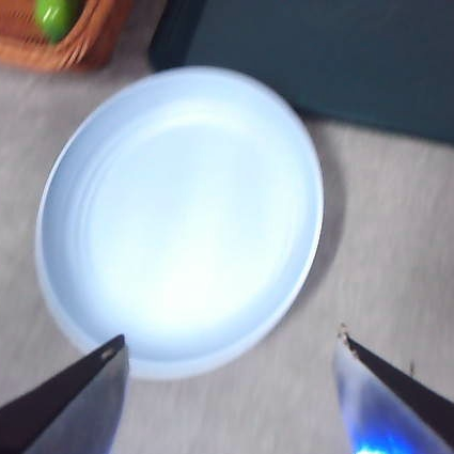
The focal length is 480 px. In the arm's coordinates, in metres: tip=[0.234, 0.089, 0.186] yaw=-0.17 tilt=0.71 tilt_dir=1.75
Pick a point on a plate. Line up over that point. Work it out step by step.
Plate: pixel (182, 210)
Going straight down, the gripper lands at: (313, 387)
Error right in the picture ≈ -0.086 m
Error up in the picture ≈ 0.117 m
Picture right, in the arm's axes = (cos(yaw), sin(yaw)) = (cos(-0.17), sin(-0.17)) = (0.986, -0.169)
Picture up, in the arm's axes = (-sin(yaw), cos(yaw)) = (0.169, 0.986)
Move = error right × picture right + error up × picture up = -0.086 × (0.986, -0.169) + 0.117 × (0.169, 0.986) = (-0.065, 0.130) m
New position = tip + move = (0.234, 0.089) + (-0.065, 0.130) = (0.169, 0.219) m
Distance to move = √((-0.065)² + 0.130²) = 0.145 m
Lined up before the move (within 0.02 m)? 0.145 ≥ 0.02, so no
